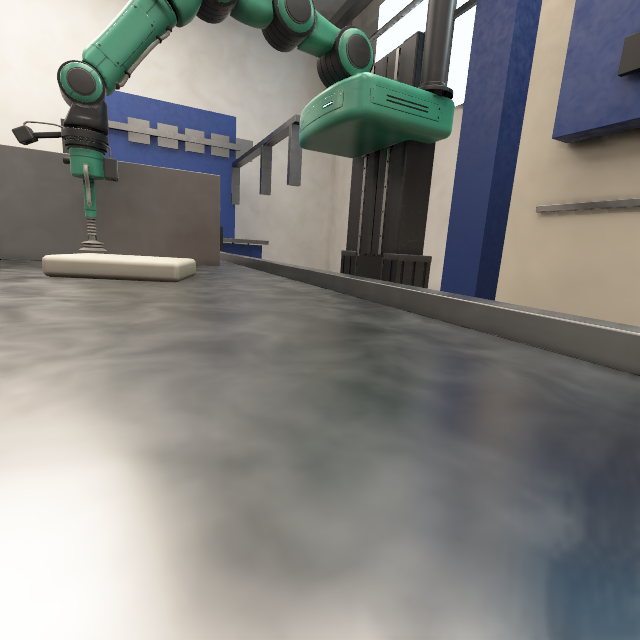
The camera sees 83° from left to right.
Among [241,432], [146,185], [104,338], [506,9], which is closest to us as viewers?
[241,432]

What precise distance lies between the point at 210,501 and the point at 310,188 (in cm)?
629.5

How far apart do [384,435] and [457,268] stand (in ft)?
8.160

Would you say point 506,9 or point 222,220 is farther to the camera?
point 222,220

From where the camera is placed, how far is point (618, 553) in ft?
0.260

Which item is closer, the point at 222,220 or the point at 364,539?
the point at 364,539

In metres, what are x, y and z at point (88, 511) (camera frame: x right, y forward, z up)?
(-0.053, 0.082, -0.044)

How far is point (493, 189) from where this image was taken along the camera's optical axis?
85.78 inches

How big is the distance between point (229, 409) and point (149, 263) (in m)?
0.437

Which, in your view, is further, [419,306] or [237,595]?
[419,306]

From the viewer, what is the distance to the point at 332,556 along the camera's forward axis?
0.074 meters

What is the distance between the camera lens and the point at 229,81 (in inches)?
201.24

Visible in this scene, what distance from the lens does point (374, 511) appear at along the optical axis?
87 millimetres

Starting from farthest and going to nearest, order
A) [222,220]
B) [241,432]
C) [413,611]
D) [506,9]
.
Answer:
[222,220] → [506,9] → [241,432] → [413,611]

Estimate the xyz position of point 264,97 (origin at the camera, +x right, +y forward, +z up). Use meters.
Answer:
(-0.830, 5.363, 3.326)

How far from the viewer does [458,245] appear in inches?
94.31

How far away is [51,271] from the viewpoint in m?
0.489

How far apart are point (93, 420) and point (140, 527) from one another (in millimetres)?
59

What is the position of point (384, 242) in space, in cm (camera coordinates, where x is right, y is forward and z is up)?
(16.5, 91.9, 19.8)

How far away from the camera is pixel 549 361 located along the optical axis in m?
0.229

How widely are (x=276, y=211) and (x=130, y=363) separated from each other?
19.425 ft

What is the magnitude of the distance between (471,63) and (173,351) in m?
2.817

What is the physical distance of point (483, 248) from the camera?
224.3cm
